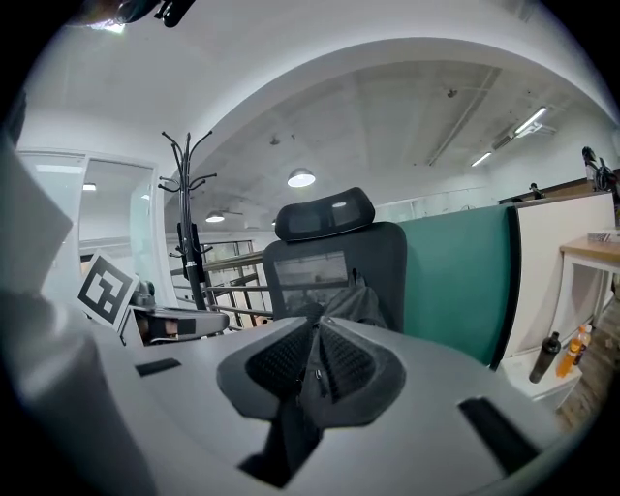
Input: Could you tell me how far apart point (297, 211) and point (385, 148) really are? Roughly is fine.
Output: Roughly 441 cm.
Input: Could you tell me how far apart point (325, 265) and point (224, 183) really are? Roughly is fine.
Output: Roughly 441 cm.
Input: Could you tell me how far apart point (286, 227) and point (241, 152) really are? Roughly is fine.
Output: Roughly 327 cm.
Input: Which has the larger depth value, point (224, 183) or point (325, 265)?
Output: Point (224, 183).
